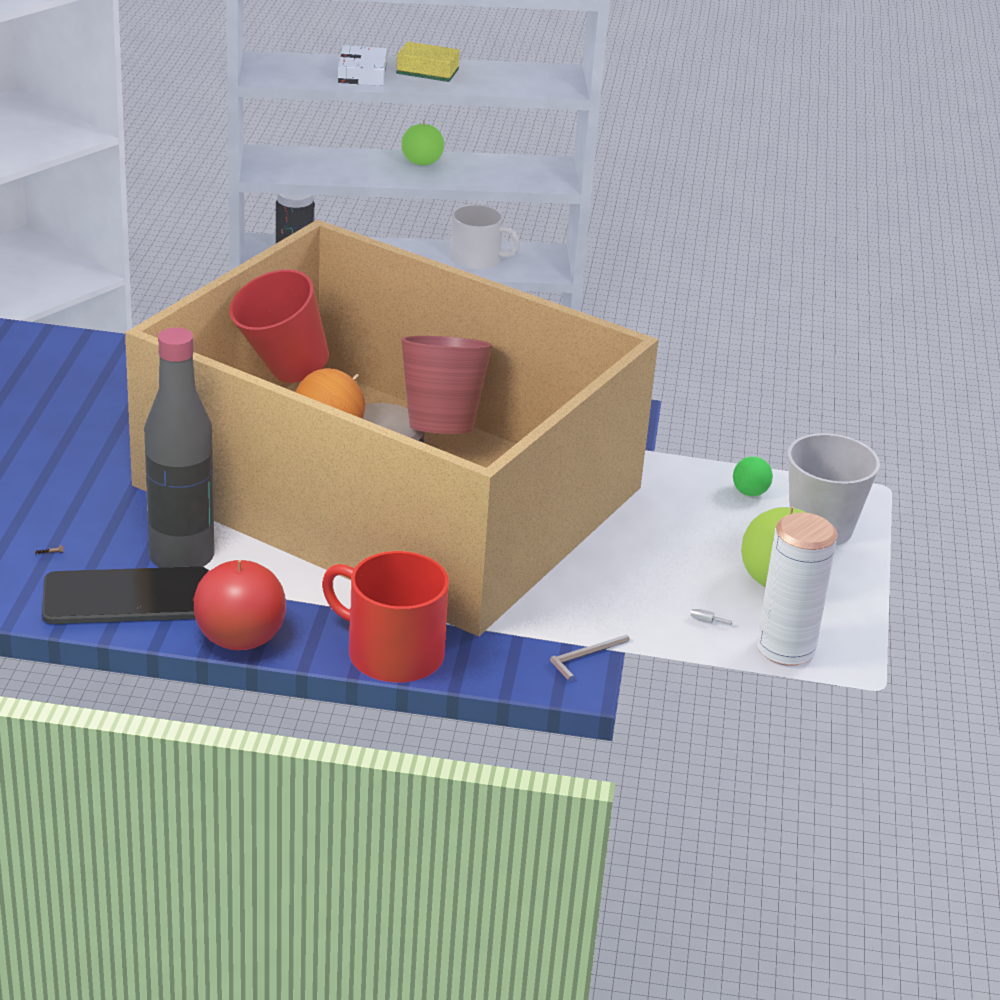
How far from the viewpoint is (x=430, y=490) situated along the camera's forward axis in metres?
1.796

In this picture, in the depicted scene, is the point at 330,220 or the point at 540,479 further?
the point at 330,220

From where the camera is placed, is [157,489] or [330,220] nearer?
[157,489]

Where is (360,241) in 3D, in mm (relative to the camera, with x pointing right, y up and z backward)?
(-141, 262, -2100)

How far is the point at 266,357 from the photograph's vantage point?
201.4 centimetres

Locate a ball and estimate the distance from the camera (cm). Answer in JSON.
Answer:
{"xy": [752, 476], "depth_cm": 203.6}

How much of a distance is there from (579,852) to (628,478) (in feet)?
2.105

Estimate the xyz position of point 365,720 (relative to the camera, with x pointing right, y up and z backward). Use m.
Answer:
(-0.185, -0.304, -2.852)

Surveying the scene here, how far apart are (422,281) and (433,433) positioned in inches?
6.15

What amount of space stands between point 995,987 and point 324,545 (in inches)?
44.12

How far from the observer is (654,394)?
3.628 m

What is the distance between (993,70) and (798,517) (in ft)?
11.469

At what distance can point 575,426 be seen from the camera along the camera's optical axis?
6.132 ft

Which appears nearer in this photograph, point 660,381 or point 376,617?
point 376,617

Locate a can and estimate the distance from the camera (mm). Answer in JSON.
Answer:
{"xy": [796, 588], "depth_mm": 1787}

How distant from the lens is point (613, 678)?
5.936ft

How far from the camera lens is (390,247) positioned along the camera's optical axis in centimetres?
209.0

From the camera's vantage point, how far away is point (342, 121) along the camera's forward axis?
14.796 feet

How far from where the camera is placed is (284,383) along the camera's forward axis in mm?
2167
